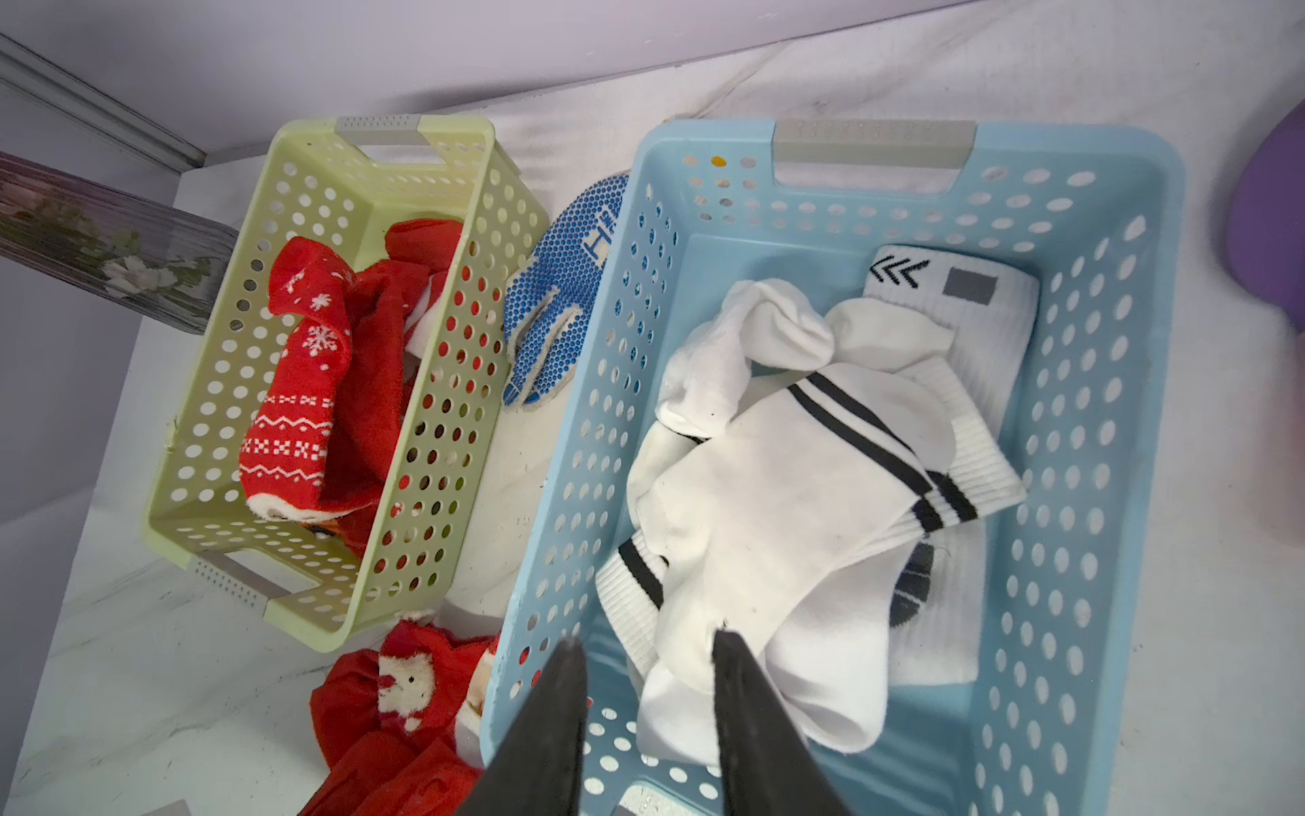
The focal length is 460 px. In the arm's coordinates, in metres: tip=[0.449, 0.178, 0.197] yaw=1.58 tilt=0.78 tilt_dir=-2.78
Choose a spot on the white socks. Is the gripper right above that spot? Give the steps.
White socks: pixel (778, 495)
Going straight down, the gripper lands at: (724, 595)
Gap right in the image: about 0.023 m
Gap up in the image: about 0.038 m
Image right, in the arm's axes = (cos(yaw), sin(yaw)) = (cos(1.58), sin(1.58)) = (-0.009, 1.000)
Image up, in the arm's axes = (-sin(yaw), cos(yaw)) = (-1.000, -0.009)
Move = gap right * image right + gap up * image up = 0.023 * (-0.009, 1.000) + 0.038 * (-1.000, -0.009) = (-0.038, 0.023) m
Goal = tip + move = (0.449, 0.178) + (-0.038, 0.023) = (0.411, 0.201) m
Length of the move = sqrt((-0.038)^2 + 0.023^2) = 0.044 m
Lined up (within 0.02 m)? 0.044 >= 0.02, so no
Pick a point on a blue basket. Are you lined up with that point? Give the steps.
Blue basket: pixel (1100, 425)
Going straight down, the gripper lands at: (724, 595)
Gap right in the image: about 0.138 m
Gap up in the image: about 0.061 m
Image right, in the arm's axes = (cos(yaw), sin(yaw)) = (cos(1.58), sin(1.58)) = (-0.009, 1.000)
Image up, in the arm's axes = (-sin(yaw), cos(yaw)) = (-1.000, -0.009)
Move = gap right * image right + gap up * image up = 0.138 * (-0.009, 1.000) + 0.061 * (-1.000, -0.009) = (-0.062, 0.137) m
Goal = tip + move = (0.449, 0.178) + (-0.062, 0.137) = (0.387, 0.315) m
Length of the move = sqrt((-0.062)^2 + 0.137^2) = 0.150 m
Lined up (within 0.02 m)? 0.150 >= 0.02, so no
